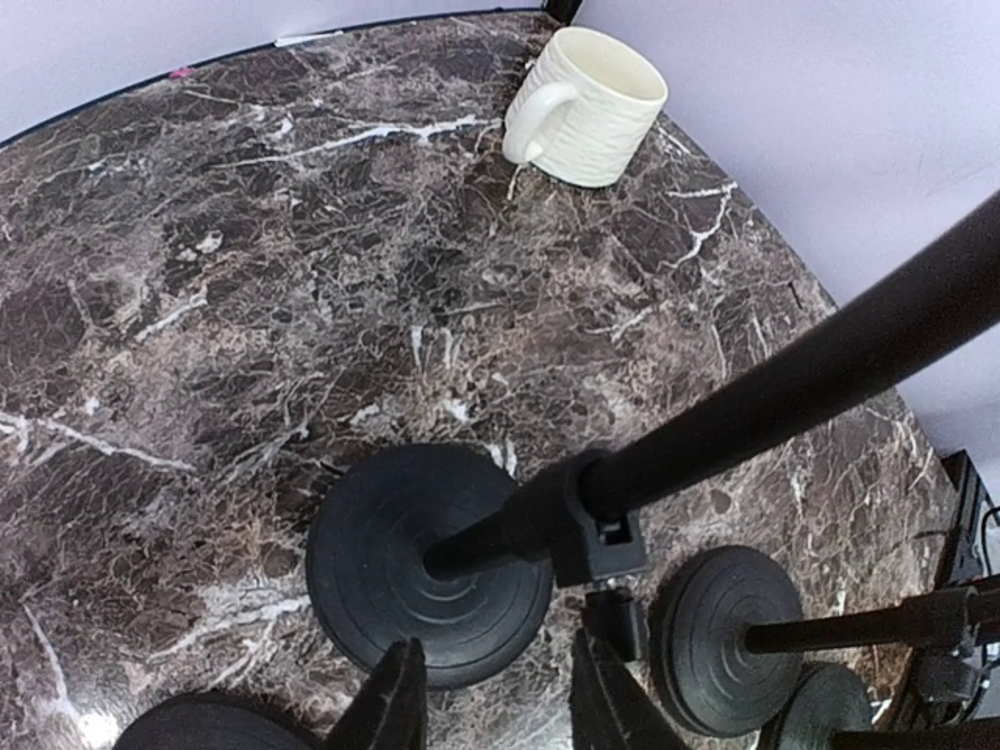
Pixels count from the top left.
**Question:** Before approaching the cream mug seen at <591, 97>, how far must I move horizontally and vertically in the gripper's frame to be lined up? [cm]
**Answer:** You'd move 6.3 centimeters to the right and 12.6 centimeters up.

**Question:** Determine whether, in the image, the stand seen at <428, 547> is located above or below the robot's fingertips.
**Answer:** In the image, the stand seen at <428, 547> is above the robot's fingertips.

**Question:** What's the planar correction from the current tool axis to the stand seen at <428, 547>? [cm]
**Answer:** The alignment correction needed for the stand seen at <428, 547> in the gripper's own frame is 2.7 centimeters to the left and 6.3 centimeters down.

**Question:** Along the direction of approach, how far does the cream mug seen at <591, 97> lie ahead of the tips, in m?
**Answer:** 0.292 meters ahead.

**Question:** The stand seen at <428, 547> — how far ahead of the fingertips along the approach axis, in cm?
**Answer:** Something like 10.3 centimeters.

